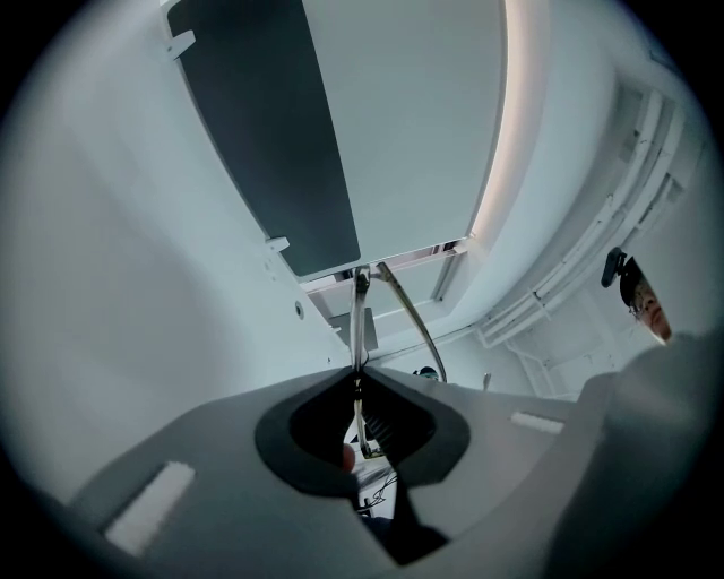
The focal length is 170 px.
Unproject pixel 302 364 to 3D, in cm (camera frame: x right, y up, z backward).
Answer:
(-17.9, -23.2, -47.4)

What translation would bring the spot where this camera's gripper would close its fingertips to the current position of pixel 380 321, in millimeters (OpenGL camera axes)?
(205, -334, -1806)

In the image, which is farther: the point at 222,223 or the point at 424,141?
the point at 424,141

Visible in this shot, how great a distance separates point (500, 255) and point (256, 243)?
1439mm

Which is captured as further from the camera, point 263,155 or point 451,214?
point 451,214

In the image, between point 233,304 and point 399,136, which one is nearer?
point 233,304

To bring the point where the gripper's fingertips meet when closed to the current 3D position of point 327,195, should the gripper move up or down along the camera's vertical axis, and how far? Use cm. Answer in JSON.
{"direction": "up", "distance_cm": 28.7}

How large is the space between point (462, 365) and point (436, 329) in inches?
44.49

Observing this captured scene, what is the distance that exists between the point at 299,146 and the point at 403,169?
0.441 metres

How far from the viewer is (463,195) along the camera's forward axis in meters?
0.737

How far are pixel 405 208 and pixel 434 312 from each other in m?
1.458

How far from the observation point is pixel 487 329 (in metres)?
2.697

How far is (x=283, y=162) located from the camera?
30.7 centimetres

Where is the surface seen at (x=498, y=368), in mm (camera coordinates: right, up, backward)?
(2528, -1494, -2500)

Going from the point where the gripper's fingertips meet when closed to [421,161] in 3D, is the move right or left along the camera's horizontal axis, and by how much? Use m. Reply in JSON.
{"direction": "right", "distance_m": 0.224}

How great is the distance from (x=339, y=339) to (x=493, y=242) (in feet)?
3.985

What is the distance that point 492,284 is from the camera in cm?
144.4

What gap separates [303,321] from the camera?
1.955ft

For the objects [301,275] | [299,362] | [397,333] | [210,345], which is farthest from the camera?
[397,333]

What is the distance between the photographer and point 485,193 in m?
0.795

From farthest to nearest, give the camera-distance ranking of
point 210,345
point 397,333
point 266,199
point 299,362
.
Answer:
point 397,333 > point 299,362 > point 266,199 > point 210,345

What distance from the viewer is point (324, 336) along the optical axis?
2.642 ft

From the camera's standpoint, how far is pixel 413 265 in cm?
121.7

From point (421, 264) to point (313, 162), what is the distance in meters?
1.062

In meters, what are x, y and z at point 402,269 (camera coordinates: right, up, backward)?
(0.292, 0.132, -1.219)

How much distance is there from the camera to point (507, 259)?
1123 mm

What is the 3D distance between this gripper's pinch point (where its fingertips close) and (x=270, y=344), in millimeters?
328
